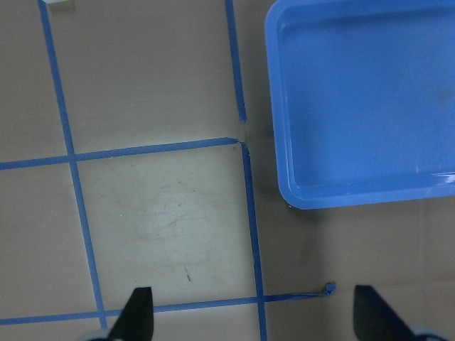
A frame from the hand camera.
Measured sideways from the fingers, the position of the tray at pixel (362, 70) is 162 mm to the right.
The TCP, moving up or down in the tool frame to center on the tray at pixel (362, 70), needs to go 159 mm up.
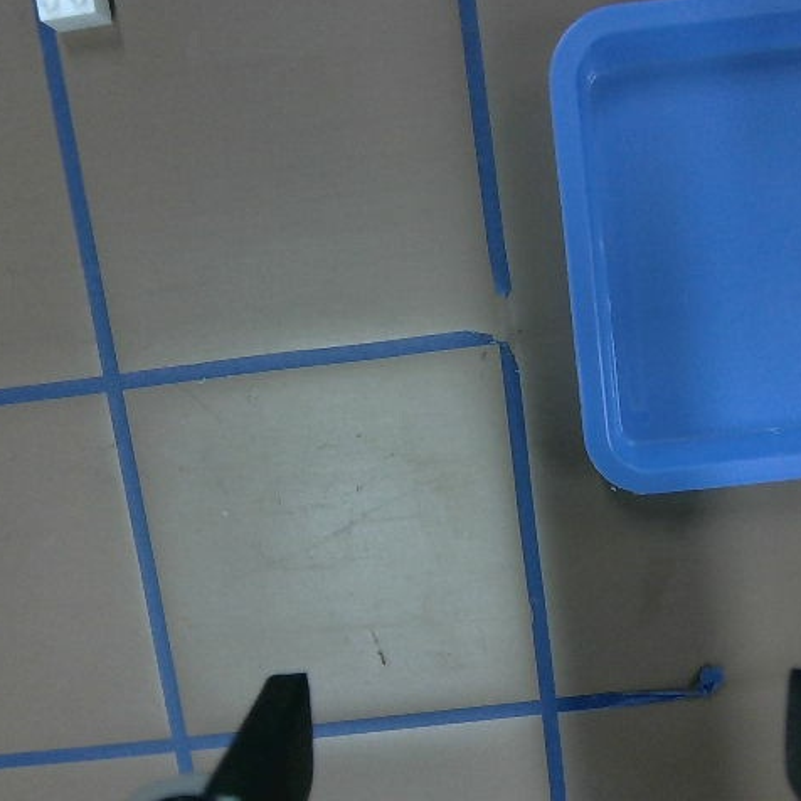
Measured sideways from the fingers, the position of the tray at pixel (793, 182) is 160 mm to the right.
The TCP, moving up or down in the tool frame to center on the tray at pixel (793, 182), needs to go 150 mm up.
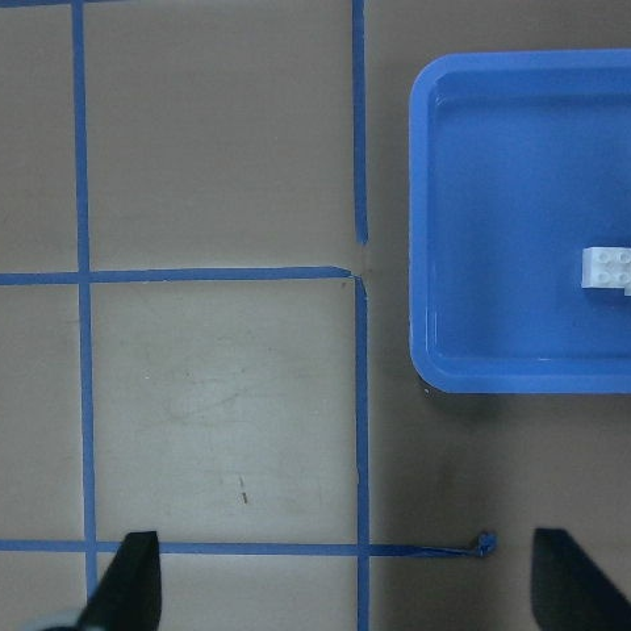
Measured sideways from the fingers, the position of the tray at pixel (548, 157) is 189 mm to the right.
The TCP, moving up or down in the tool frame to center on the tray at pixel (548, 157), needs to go 151 mm up.
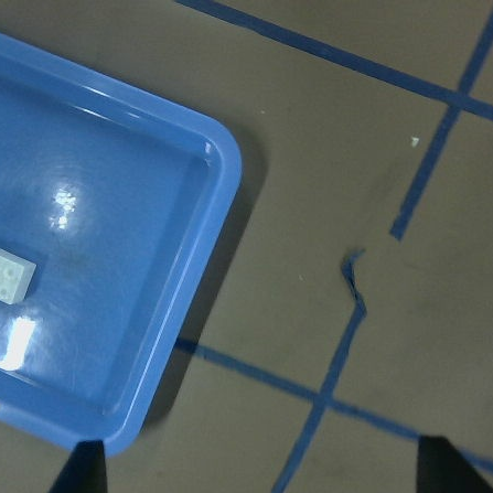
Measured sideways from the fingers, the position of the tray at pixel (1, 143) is 182 mm to the left.
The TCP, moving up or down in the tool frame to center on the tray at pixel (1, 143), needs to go 124 mm up.
